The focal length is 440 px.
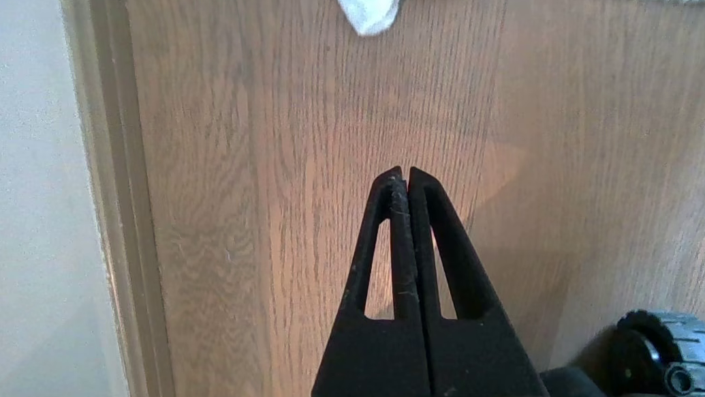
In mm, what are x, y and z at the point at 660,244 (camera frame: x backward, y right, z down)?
(-505, 359, 54)

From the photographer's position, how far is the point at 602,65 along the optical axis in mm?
442

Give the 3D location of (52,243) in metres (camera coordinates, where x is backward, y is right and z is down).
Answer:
(-0.381, -0.254, 0.038)

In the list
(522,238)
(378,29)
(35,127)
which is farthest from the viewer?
(522,238)

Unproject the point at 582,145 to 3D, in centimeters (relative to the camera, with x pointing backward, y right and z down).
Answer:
(-47.1, 24.6, -5.6)

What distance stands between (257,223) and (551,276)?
354 mm

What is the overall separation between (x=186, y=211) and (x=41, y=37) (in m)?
0.219

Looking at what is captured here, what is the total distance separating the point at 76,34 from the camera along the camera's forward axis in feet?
1.266

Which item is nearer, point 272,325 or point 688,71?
point 688,71

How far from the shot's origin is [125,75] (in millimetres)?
446

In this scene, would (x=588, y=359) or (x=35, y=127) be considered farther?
(x=588, y=359)

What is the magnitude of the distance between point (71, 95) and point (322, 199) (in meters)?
0.253

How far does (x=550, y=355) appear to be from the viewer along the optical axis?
56.4cm

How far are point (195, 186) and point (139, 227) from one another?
0.072 metres

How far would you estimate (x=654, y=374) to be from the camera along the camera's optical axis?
430 millimetres

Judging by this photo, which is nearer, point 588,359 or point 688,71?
point 688,71

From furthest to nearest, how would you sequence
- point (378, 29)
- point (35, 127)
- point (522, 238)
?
point (522, 238) > point (378, 29) > point (35, 127)

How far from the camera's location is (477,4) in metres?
0.429

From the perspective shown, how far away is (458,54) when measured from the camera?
1.462 feet

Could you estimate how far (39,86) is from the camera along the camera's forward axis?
0.353 meters

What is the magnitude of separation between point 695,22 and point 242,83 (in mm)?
452

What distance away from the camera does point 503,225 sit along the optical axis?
506 mm

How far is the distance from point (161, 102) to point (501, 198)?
0.381 metres
